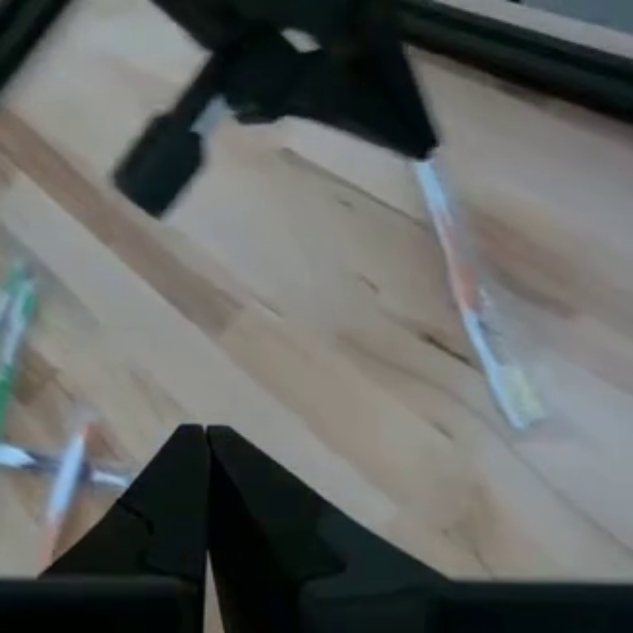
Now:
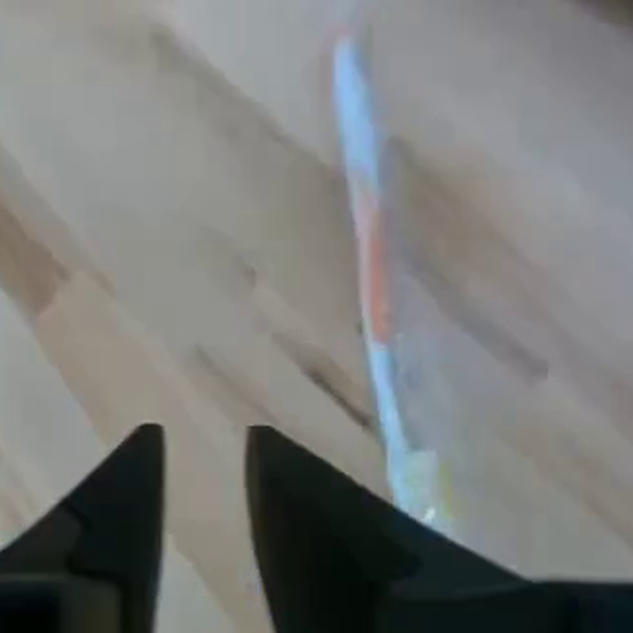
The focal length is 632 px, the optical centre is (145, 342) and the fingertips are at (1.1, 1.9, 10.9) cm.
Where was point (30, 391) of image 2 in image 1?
[220, 384]
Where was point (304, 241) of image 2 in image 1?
[409, 262]
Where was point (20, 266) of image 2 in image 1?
[203, 306]
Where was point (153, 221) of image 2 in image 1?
[300, 265]
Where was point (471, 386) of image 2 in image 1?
[531, 325]
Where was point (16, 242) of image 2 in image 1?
[198, 291]
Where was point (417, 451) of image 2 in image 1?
[504, 366]
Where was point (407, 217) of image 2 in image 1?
[474, 239]
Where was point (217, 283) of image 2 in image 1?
[351, 296]
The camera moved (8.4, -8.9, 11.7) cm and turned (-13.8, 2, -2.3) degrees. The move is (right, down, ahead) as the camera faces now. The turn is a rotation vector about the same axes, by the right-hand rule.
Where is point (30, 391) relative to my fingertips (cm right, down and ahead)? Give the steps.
In image 1: (220, 384)
Lens distortion: small
With the camera's turn undone = (220, 384) rotated by (13.8, -2, 2.3) degrees = (200, 233)
Shift in x = 200 − 30 = 170 px
Pixels from centre = 200 − 145 = 55 px
Depth = (focal length × move right − pixels from centre × move ahead) / shift = (632 × 8.4 − 55 × 11.7) / 170 = (5308.8 − 643.5) / 170 = 4665.3 / 170 = 27.4 cm
Right of the camera = (x − centre x) × depth / focal length = (30 − 145) × 27.4 / 632 = -5.0 cm
Down from the camera = (y − centre y) × depth / focal length = (391 − 342) × 27.4 / 632 = 2.1 cm
Offset = (right, down, depth) − fingertips = (-5.0, 2.1, 27.4) − (1.1, 1.9, 10.9) = (-6.1, 0.2, 16.5) cm
Would closing now pinch that exact spot? no
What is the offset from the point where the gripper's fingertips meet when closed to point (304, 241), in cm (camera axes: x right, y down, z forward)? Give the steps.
In image 1: (409, 262)
Lens distortion: small
With the camera's turn undone = (409, 262) rotated by (13.8, -2, 2.3) degrees = (405, 113)
Shift in y = 113 − 241 = -128 px
Pixels from centre = 113 − 342 = -229 px
Depth = (focal length × move down − pixels from centre × move ahead) / shift = (632 × (-8.9) − (-229) × 11.7) / (-128) = (-5624.8 − (-2679.3)) / (-128) = -2945.5 / (-128) = 23.0 cm
Right of the camera = (x − centre x) × depth / focal length = (304 − 145) × 23.0 / 632 = 5.8 cm
Down from the camera = (y − centre y) × depth / focal length = (241 − 342) × 23.0 / 632 = -3.7 cm
Offset = (right, down, depth) − fingertips = (5.8, -3.7, 23.0) − (1.1, 1.9, 10.9) = (4.7, -5.6, 12.1) cm
Would closing now pinch that exact spot? no
